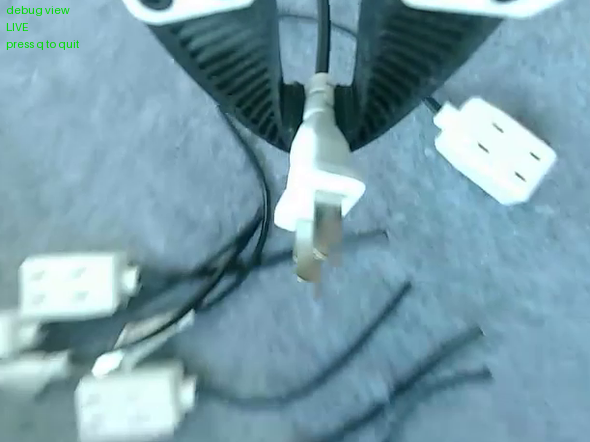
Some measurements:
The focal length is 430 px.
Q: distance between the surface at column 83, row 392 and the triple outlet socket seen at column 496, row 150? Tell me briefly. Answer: roughly 23.1 cm
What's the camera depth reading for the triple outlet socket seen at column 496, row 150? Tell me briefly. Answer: 20.8 cm, roughly.
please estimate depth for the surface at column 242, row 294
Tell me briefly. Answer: Close to 23.0 cm.
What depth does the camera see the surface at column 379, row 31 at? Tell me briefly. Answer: 8.4 cm.
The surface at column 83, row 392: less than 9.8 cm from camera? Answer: no
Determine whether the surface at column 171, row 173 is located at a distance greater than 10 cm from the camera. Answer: yes
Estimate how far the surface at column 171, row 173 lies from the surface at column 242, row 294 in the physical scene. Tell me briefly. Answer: About 7.6 cm.
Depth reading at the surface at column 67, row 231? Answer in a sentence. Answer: The depth is 23.8 cm.
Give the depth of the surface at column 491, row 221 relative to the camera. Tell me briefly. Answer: About 22.4 cm.
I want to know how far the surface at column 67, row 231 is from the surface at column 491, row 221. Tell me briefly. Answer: Best guess: 22.6 cm.
